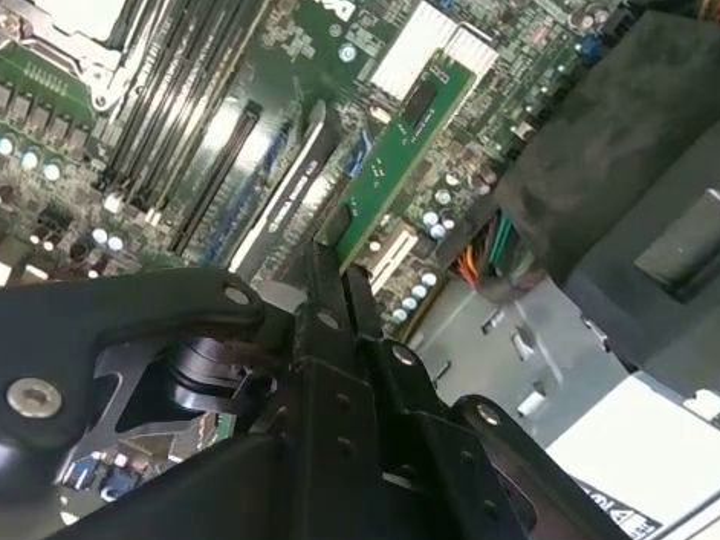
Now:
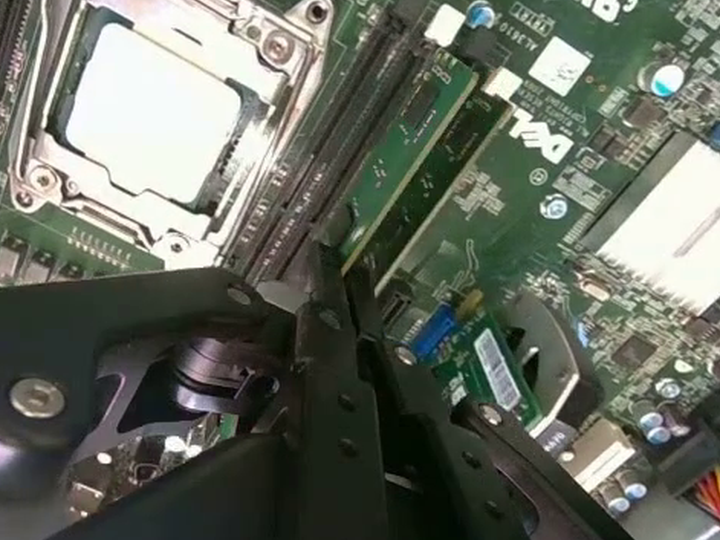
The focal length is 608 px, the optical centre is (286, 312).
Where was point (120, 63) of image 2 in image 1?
out of view
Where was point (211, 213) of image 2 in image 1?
[121, 50]
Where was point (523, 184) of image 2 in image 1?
[326, 36]
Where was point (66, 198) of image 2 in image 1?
[23, 37]
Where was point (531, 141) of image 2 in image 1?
[328, 4]
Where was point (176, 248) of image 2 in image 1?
[97, 76]
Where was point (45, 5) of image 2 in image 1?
out of view
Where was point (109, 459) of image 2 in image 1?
[53, 252]
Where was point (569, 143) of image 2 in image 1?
[352, 6]
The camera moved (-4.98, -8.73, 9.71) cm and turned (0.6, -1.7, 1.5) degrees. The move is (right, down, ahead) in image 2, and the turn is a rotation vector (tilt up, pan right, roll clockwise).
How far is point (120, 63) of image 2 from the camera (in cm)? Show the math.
Match in image 1: out of view, so can't triangulate
Depth ≈ 16.9 cm
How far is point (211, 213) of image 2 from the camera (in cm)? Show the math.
Match in image 1: (121, 50)
Lens distortion: small
Without the rotation = (121, 50) rotated by (-0.6, 1.7, -1.5) degrees = (134, 64)
Parallax in y = 64 − 213 = -149 px
Pixels from centre = 64 − 312 = -248 px
Depth = (focal length × move down − pixels from centre × move ahead) ÷ parallax = (608 × (-8.73) − (-248) × 9.71) ÷ (-149) = (-5307.84 − (-2408.08)) ÷ (-149) = -2899.76 ÷ (-149) = 19.5 cm
